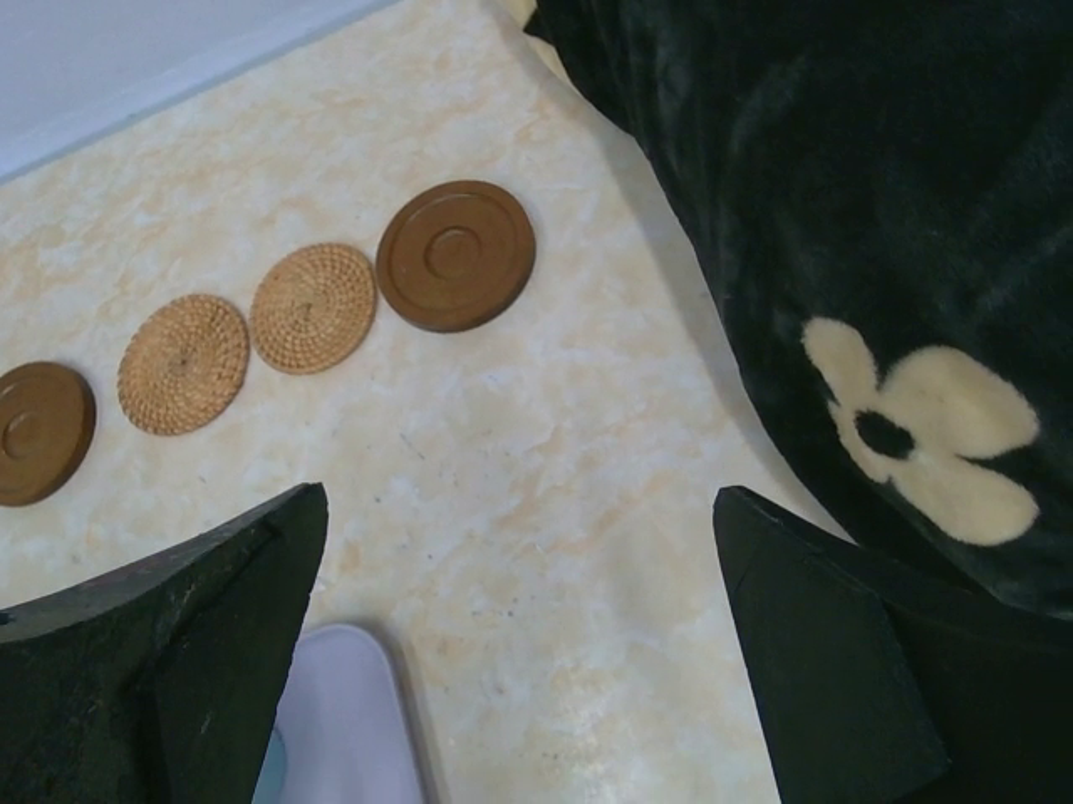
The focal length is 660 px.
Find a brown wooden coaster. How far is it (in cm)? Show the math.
Position in the image: (456, 258)
Endpoints: (399, 313), (514, 198)
Size in pixels = √((514 − 399)² + (313 − 198)²) = 163 px
Physical size ≈ 10.7 cm
Distance from the camera = focal length × physical size / size in pixels = 660 × 10.7 / 163 = 43.3 cm
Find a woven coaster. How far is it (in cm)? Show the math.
Position in the image: (185, 364)
Endpoints: (139, 426), (229, 305)
Size in pixels = √((229 − 139)² + (426 − 305)²) = 151 px
Physical size ≈ 10.6 cm
Distance from the camera = focal length × physical size / size in pixels = 660 × 10.6 / 151 = 46.3 cm
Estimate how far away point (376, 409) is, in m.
0.42
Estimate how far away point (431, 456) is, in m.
0.41
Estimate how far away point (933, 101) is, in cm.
18.9
